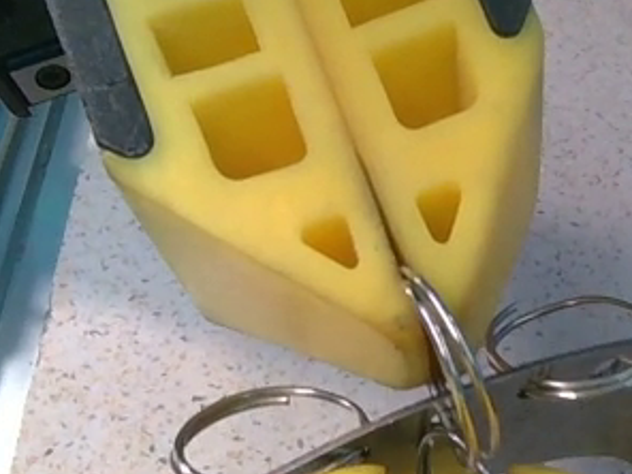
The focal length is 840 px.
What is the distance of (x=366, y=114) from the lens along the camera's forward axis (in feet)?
0.296

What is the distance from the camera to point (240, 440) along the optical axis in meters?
0.343

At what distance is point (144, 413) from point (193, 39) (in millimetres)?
279

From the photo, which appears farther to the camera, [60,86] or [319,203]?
[60,86]

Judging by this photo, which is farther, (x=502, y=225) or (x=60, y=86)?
(x=60, y=86)

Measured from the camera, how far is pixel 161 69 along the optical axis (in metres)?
0.093

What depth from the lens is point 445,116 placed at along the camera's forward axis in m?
0.099

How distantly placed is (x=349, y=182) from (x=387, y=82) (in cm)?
1.4

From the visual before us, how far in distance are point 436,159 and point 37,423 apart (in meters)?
0.300

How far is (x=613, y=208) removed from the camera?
17.19 inches

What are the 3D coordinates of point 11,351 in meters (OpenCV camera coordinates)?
(-0.129, 0.048, 0.382)

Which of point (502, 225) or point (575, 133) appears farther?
point (575, 133)

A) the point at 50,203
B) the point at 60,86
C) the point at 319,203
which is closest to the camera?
the point at 319,203

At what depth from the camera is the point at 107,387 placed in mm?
362

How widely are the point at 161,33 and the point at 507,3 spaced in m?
0.039

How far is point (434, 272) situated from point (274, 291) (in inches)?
0.68

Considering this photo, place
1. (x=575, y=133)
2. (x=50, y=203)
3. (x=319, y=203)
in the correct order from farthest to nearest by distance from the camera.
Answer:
(x=575, y=133) > (x=50, y=203) > (x=319, y=203)

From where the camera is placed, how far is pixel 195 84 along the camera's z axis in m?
0.092

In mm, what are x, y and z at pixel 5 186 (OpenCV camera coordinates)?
(-158, -27, 454)

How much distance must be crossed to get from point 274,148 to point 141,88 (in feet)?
0.051

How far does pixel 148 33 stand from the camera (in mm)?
94

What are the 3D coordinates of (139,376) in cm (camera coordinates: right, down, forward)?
(-7.2, 5.8, 36.5)

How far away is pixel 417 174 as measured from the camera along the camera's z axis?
0.088m
